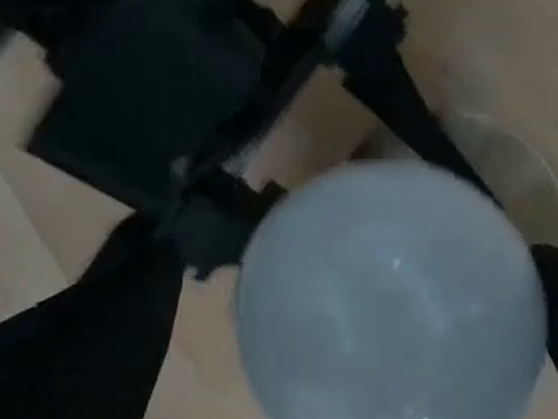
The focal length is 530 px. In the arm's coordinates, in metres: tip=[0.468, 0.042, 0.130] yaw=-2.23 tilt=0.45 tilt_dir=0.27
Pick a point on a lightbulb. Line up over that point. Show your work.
Lightbulb: at (393, 321)
Where the gripper would land: (434, 182)
Offset right in the image: about 0.011 m (measured parallel to the ground, though from here the point appears left of the landing spot)
Offset up in the image: about -0.006 m
Image right, in the arm's axes = (cos(yaw), sin(yaw)) = (cos(-2.23), sin(-2.23)) = (-0.612, -0.790)
Image up, in the arm's axes = (-sin(yaw), cos(yaw)) = (0.790, -0.612)
Move = offset right * image right + offset up * image up = 0.011 * (-0.612, -0.790) + (-0.006) * (0.790, -0.612) = (-0.011, -0.005) m
New position = tip + move = (0.468, 0.042) + (-0.011, -0.005) = (0.457, 0.037) m
Distance to move = sqrt((-0.011)^2 + (-0.005)^2) = 0.012 m
Lined up before the move (within 0.02 m)? 0.012 < 0.02, so yes
